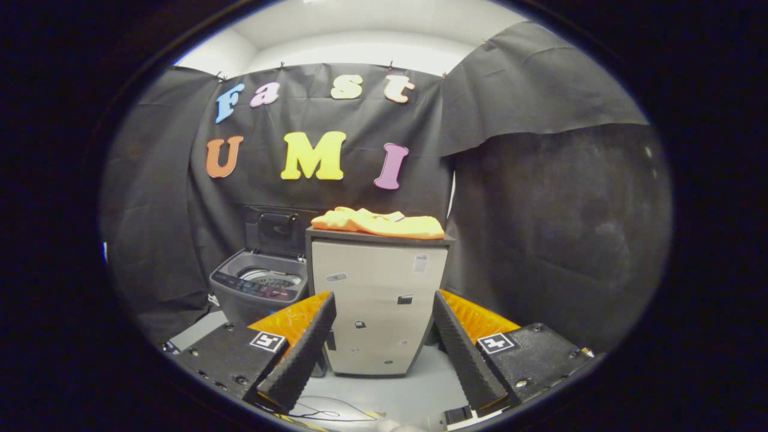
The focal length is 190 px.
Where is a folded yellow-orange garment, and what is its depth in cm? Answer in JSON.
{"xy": [379, 222], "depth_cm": 56.0}
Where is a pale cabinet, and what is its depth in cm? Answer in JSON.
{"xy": [378, 300], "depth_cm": 53.6}
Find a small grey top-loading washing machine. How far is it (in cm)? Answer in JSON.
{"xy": [259, 289], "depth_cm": 48.3}
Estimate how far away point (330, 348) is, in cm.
57.8
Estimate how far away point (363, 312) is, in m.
0.544
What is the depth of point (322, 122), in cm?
94.0
